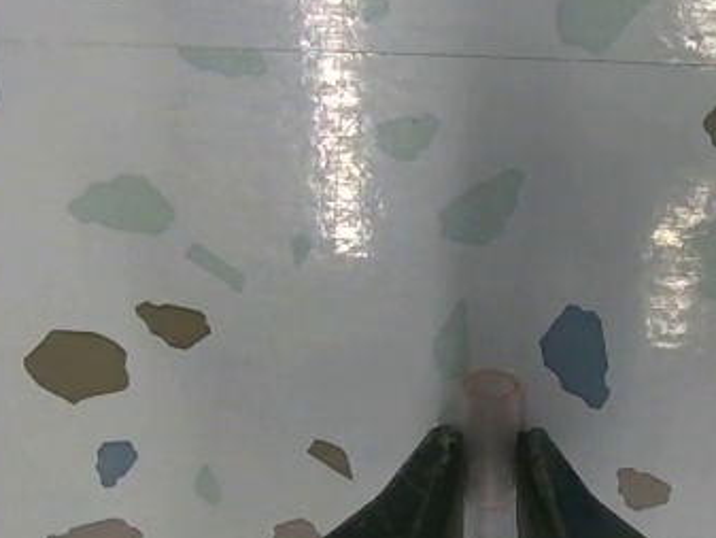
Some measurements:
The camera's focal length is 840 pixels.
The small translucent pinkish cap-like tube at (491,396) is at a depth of 14.2 cm.
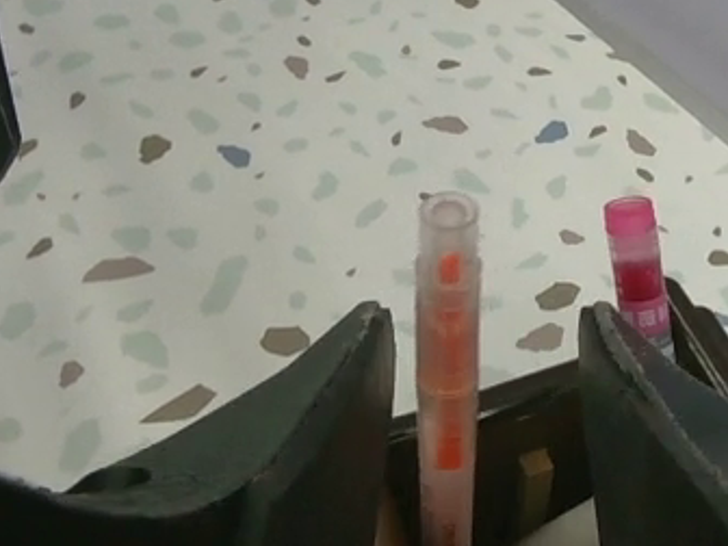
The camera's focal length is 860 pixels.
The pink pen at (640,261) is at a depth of 15.4 cm.
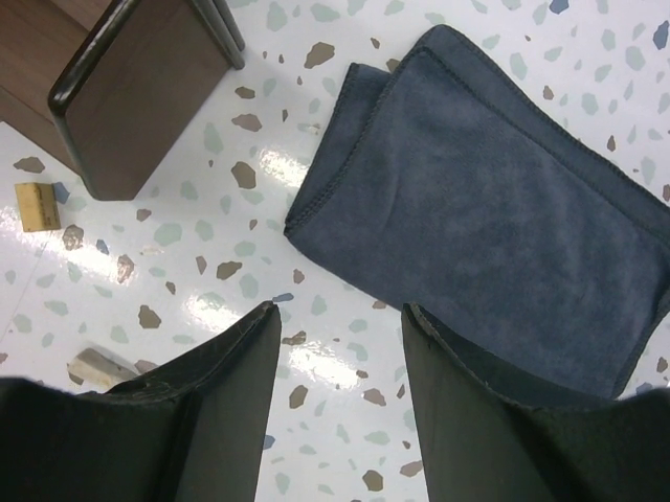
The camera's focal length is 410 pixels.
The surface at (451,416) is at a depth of 8.1 cm.
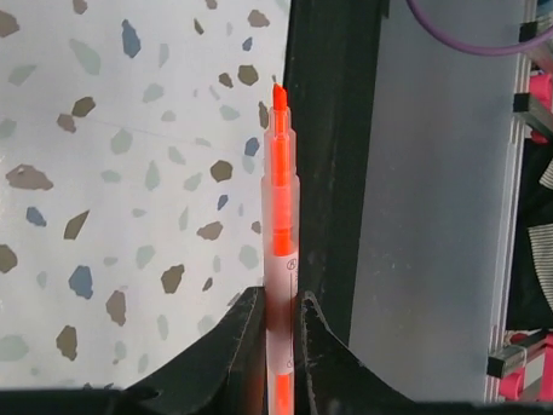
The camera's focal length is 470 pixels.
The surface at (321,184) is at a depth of 39.1 cm.
